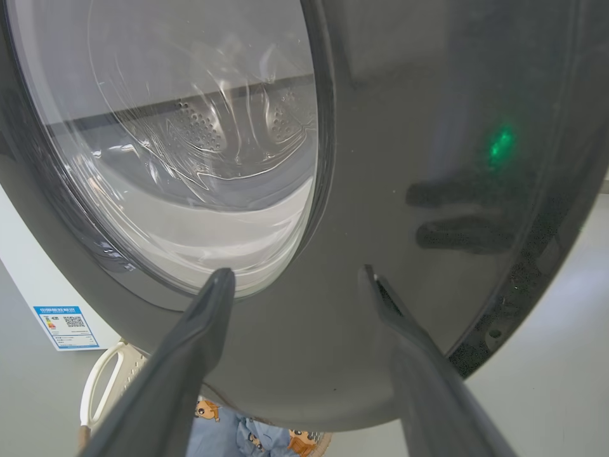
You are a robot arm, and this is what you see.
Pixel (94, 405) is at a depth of 0.360 m.
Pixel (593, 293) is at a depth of 0.807 m.
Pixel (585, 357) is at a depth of 0.633 m.
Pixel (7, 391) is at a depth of 0.470 m.
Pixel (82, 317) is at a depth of 0.475 m.
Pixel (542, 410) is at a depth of 0.532 m.
